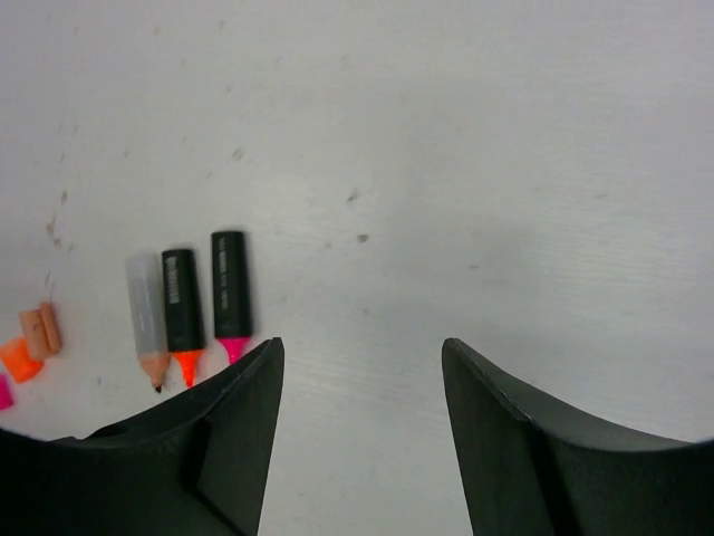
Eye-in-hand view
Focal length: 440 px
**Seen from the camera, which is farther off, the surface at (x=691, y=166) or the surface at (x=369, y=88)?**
The surface at (x=369, y=88)

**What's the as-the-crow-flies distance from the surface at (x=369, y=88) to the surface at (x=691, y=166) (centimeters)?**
18.5 cm

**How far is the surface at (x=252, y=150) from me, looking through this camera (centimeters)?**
30.0 cm

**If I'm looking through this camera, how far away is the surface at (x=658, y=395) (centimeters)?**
23.8 cm

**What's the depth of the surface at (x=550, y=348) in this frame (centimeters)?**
25.2 cm

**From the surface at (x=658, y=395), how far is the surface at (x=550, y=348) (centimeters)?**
6.1 cm

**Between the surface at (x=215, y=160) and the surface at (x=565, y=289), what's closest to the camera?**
The surface at (x=565, y=289)

